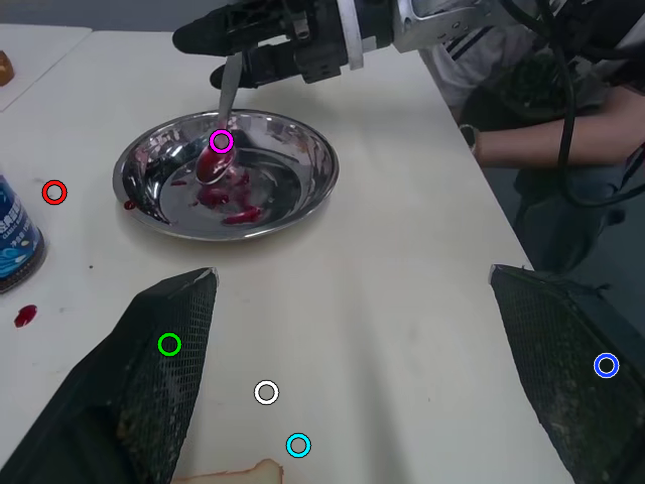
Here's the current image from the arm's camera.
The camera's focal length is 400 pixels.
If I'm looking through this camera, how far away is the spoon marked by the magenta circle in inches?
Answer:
11.2
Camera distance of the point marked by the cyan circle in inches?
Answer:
6.3
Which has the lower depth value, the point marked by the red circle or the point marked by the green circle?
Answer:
point marked by the green circle
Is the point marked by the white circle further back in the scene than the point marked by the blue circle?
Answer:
Yes.
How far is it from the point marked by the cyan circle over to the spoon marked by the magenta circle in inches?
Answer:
8.2
